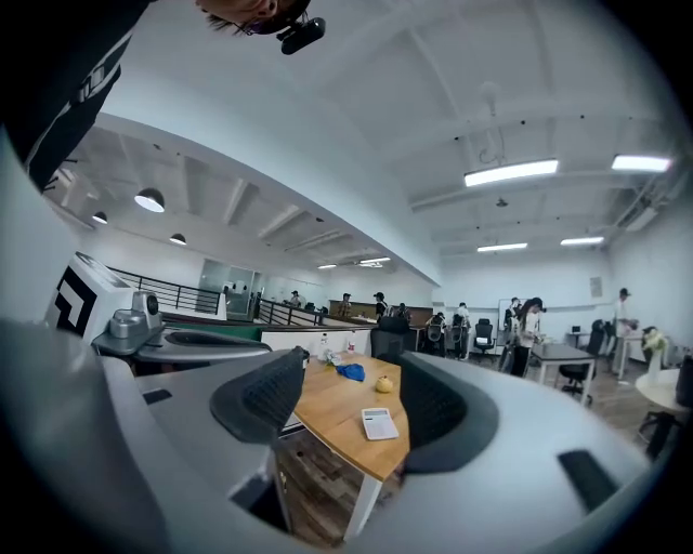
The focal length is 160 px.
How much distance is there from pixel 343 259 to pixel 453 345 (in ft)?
14.503

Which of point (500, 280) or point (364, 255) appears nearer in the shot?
point (500, 280)

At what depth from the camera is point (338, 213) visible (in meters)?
1.635

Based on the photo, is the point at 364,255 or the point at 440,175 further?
the point at 364,255

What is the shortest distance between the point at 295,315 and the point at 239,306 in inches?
112.05

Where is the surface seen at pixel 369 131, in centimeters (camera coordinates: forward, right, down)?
(186.1, 29.5, -200.9)

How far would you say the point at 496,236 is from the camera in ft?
10.535

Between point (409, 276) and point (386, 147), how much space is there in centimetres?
421.0

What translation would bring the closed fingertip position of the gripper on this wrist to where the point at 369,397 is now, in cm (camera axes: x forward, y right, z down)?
(61.1, 11.4, 58.2)

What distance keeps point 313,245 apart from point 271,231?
1.494m

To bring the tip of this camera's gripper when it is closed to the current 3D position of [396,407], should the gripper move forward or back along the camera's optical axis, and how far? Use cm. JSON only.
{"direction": "forward", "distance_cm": 52.8}

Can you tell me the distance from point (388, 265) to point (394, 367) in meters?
4.699

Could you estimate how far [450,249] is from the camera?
14.215 ft

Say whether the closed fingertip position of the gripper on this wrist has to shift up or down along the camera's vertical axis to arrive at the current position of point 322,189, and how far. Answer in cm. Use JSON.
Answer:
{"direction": "up", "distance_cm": 87.6}

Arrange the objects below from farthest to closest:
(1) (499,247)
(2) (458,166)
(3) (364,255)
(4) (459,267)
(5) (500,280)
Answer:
(3) (364,255)
(4) (459,267)
(5) (500,280)
(1) (499,247)
(2) (458,166)

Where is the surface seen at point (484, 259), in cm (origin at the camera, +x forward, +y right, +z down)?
(390.9, 390.9, -42.6)

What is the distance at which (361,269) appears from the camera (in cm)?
611.6

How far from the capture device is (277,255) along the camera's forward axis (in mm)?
5984

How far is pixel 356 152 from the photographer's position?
1.926 meters

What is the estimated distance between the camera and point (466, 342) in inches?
140.84

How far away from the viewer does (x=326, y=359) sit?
3.696 feet

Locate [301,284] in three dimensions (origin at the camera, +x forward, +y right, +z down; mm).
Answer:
(5785, -1713, 367)

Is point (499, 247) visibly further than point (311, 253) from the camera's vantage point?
No

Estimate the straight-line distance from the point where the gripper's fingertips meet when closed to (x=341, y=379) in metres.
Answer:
1.003

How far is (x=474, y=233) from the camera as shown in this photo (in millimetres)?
3519

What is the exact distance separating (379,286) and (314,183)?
4925 millimetres

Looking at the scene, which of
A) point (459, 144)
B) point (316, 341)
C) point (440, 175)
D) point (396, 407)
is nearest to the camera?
point (396, 407)
